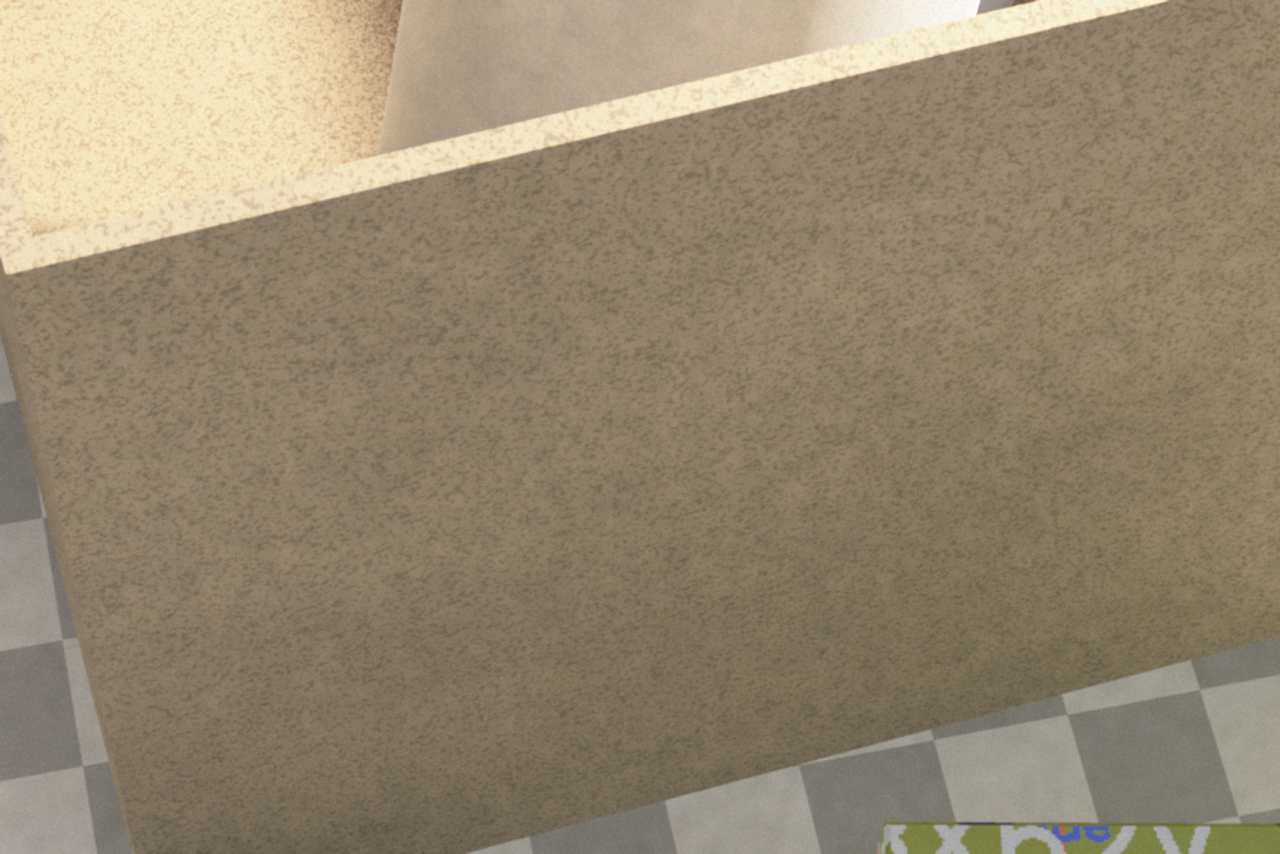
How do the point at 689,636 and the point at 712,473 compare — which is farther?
the point at 689,636

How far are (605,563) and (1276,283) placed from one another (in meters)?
0.103

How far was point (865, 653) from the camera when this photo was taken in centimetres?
60.5

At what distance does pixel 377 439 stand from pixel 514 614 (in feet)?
0.225

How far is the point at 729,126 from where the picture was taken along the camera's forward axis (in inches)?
17.54

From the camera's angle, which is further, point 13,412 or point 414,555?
point 13,412

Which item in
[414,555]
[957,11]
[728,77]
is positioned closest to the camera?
[728,77]

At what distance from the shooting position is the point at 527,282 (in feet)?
1.524

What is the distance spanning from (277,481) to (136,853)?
0.386 ft

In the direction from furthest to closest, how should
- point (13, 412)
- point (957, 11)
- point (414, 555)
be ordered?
1. point (13, 412)
2. point (957, 11)
3. point (414, 555)

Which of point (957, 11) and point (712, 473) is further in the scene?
point (957, 11)

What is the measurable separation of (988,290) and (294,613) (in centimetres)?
10.7

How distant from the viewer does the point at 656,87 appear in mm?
558

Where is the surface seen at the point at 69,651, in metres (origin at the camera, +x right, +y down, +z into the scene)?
(-0.097, 0.038, 0.645)

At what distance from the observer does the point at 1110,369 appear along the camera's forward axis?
21.16 inches

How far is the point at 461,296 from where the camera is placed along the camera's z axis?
0.463 meters

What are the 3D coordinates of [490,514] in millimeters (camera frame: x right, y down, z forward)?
(-21, 12, 519)

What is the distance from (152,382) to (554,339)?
53 millimetres

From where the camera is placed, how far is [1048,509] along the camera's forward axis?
0.575m

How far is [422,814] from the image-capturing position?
610mm

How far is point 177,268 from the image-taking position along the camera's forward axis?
437 mm

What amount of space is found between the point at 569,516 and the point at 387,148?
100 millimetres

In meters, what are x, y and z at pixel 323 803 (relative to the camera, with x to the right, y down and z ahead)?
(-0.050, 0.059, 0.593)
